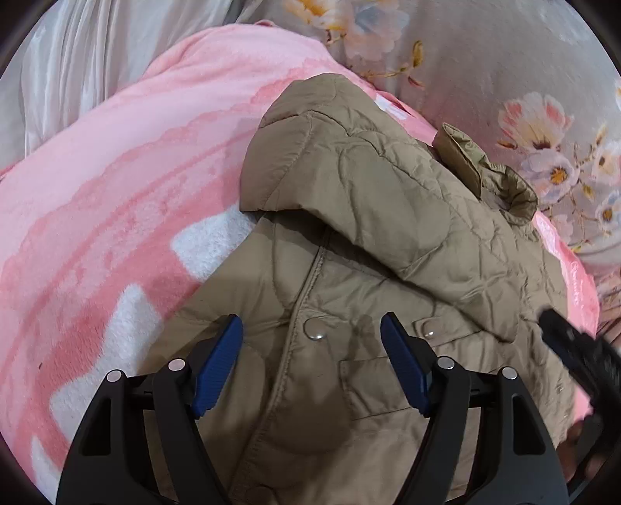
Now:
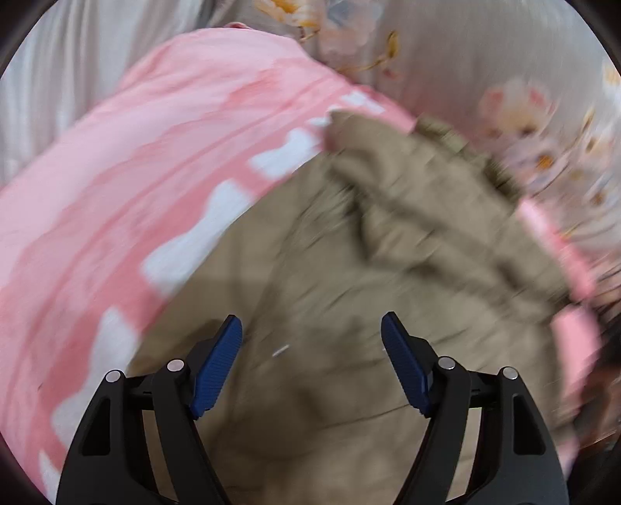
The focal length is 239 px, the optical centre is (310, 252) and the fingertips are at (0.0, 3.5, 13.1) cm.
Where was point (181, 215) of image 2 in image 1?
[213, 198]
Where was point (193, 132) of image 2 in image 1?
[222, 121]
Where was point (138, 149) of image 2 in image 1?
[165, 132]
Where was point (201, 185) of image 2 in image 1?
[234, 171]
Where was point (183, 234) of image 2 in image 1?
[213, 217]
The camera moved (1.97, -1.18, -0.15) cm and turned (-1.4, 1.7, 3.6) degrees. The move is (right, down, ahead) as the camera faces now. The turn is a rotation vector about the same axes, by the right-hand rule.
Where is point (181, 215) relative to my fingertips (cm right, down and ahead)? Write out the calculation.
Match in image 1: (213, 198)
Lens distortion: too large to triangulate
Estimated depth ≈ 16.7 cm
Right of the camera ≈ -10.1 cm
Down from the camera ≈ -2.9 cm
From the fingertips = (right, down, depth) - fingertips = (-10.1, -2.9, 16.7) - (0.0, 3.5, 13.1) = (-10.1, -6.4, 3.6) cm
Is that point where the fingertips would close? no
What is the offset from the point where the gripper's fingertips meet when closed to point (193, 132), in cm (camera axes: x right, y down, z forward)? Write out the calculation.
Match in image 1: (222, 121)
Lens distortion: too large to triangulate
Estimated depth ≈ 24.0 cm
Right of the camera ≈ -14.3 cm
Down from the camera ≈ -14.6 cm
From the fingertips = (right, down, depth) - fingertips = (-14.3, -14.6, 24.0) - (0.0, 3.5, 13.1) = (-14.3, -18.1, 10.9) cm
Is that point where the fingertips would close? no
